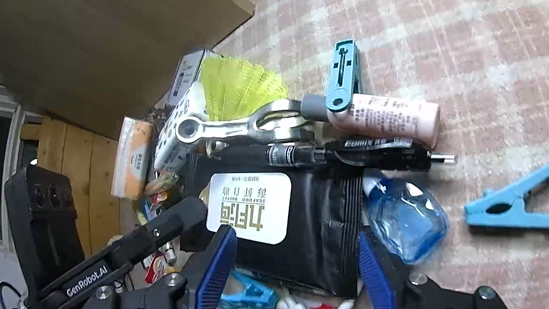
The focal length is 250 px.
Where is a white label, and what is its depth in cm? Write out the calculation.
Location: (249, 202)
Endpoints: (245, 238), (251, 173)
Size in pixels = √((251 - 245)² + (238 - 173)²) = 65 px
Actual size ≈ 3.9 cm
Distance from the camera = focal length × actual size / size in pixels = 250 × 3.9 / 65 = 15.0 cm
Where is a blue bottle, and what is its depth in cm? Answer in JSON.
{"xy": [407, 219], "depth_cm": 10.7}
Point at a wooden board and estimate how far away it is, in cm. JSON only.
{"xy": [103, 205], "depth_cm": 51.2}
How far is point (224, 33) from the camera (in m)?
0.24
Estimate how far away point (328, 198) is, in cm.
12.3
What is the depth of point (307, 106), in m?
0.13
